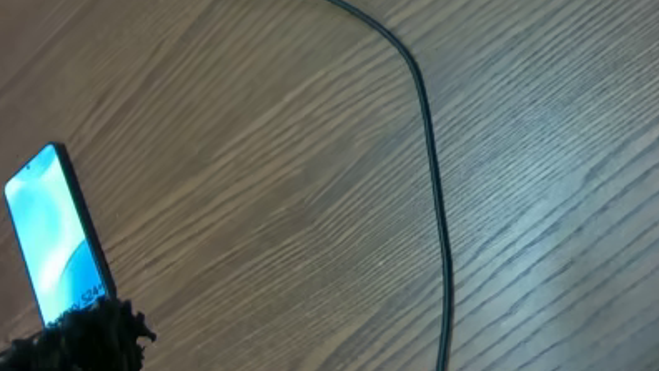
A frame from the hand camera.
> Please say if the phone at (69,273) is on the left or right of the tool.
Left
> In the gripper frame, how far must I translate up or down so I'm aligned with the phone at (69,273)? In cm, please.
21.6 centimetres down
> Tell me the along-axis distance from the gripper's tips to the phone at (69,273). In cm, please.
Around 27.7 centimetres
